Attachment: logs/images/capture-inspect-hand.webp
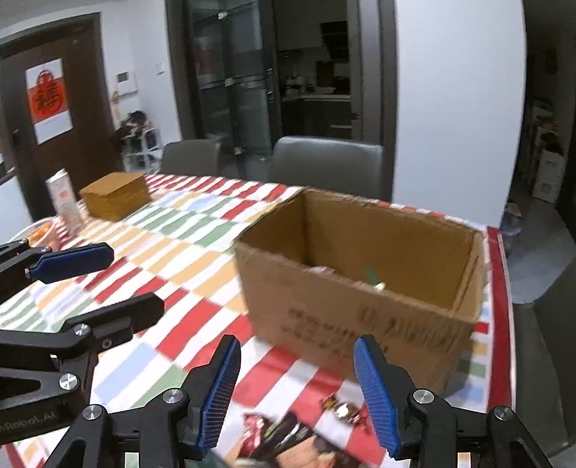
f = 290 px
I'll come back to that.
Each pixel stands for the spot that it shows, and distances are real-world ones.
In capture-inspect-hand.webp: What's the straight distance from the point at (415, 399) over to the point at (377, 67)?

~152.8 centimetres.

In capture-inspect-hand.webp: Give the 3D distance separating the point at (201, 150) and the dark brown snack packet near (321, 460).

~102.5 centimetres.

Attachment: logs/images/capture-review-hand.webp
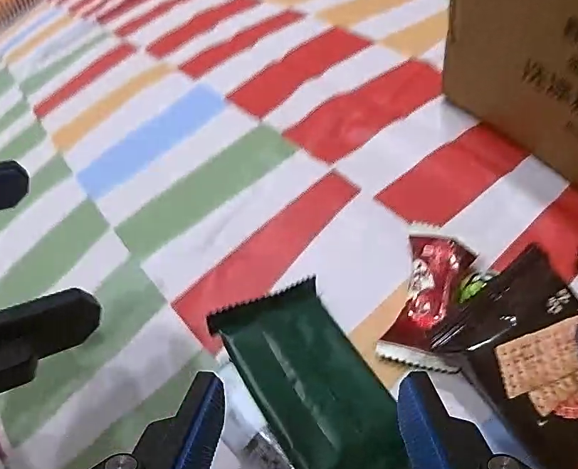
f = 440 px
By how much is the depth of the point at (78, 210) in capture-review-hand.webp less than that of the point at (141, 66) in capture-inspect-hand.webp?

162.6 centimetres.

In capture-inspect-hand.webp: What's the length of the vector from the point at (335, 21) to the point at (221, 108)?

~225.2 centimetres.

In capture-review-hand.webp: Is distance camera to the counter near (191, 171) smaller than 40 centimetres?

Yes.

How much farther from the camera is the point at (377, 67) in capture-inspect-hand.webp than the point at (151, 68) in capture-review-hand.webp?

89.6 centimetres.

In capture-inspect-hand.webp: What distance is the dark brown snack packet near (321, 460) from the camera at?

~19.3 centimetres.

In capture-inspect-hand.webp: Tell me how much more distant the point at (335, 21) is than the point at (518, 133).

~189.8 centimetres.

